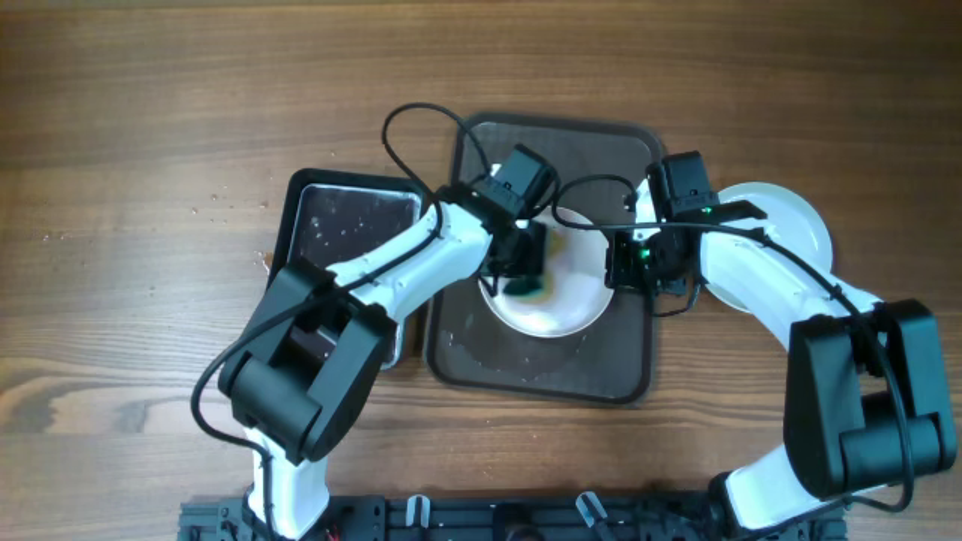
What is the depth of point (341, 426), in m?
0.50
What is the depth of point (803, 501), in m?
0.55
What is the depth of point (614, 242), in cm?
82.4
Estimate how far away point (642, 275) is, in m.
0.81
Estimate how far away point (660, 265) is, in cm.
76.8
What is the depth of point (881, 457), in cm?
45.4
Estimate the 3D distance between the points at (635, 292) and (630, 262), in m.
0.04
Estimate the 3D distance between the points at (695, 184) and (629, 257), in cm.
13.4
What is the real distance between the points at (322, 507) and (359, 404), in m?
0.22
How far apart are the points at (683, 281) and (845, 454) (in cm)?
39.7
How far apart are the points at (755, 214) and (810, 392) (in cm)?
23.0
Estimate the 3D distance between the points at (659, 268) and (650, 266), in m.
0.02
